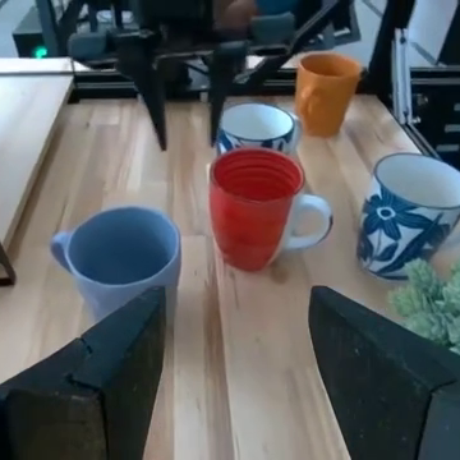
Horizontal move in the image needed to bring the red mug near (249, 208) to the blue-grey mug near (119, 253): left.
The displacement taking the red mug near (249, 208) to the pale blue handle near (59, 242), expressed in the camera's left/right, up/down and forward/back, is 16 centimetres left, 3 centimetres down and 1 centimetre back.
